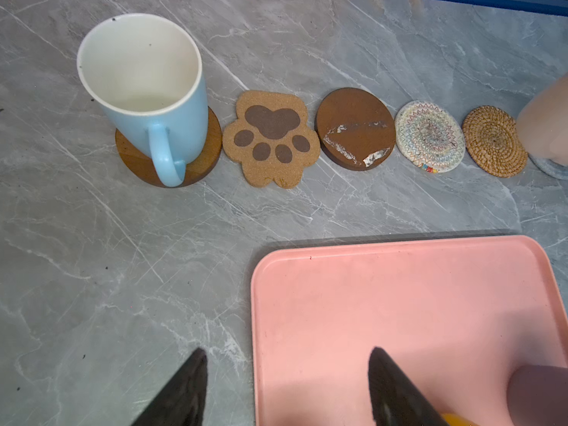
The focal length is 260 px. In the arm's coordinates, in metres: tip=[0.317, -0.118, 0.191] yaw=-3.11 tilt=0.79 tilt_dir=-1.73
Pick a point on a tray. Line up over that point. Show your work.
Tray: at (408, 289)
Going straight down, the gripper lands at: (255, 328)
Gap right in the picture ≈ 0.174 m
Gap up in the picture ≈ 0.034 m
Picture right, in the arm's axes = (cos(yaw), sin(yaw)) = (cos(-3.11), sin(-3.11)) = (-1.000, -0.032)
Picture up, in the arm's axes = (-sin(yaw), cos(yaw)) = (0.032, -1.000)
Move = gap right × picture right + gap up × picture up = 0.174 × (-1.000, -0.032) + 0.034 × (0.032, -1.000) = (-0.173, -0.040) m
Target = tip + move = (0.317, -0.118) + (-0.173, -0.040) = (0.144, -0.158) m
Length of the move = √((-0.173)² + (-0.040)²) = 0.178 m
Lined up to begin with (within 0.02 m)? 0.178 ≥ 0.02, so no
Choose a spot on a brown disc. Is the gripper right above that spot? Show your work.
Brown disc: at (205, 158)
Going straight down, the gripper lands at: (255, 328)
Gap right in the picture ≈ -0.061 m
Gap up in the picture ≈ 0.166 m
Picture right, in the arm's axes = (cos(yaw), sin(yaw)) = (cos(-3.11), sin(-3.11)) = (-1.000, -0.032)
Picture up, in the arm's axes = (-sin(yaw), cos(yaw)) = (0.032, -1.000)
Move = gap right × picture right + gap up × picture up = -0.061 × (-1.000, -0.032) + 0.166 × (0.032, -1.000) = (0.066, -0.164) m
Target = tip + move = (0.317, -0.118) + (0.066, -0.164) = (0.383, -0.282) m
Length of the move = √(0.066² + (-0.164)²) = 0.177 m
Lined up (within 0.02 m)? 0.177 ≥ 0.02, so no
